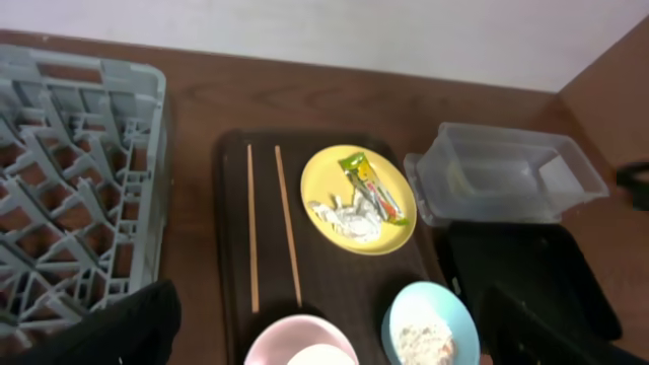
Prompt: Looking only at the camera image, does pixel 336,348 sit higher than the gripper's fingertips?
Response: No.

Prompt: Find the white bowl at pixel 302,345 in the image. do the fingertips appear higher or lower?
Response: Higher.

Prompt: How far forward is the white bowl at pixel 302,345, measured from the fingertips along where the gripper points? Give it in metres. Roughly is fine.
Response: 0.17m.

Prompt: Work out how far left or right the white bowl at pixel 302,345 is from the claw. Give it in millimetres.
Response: Left: 25mm.

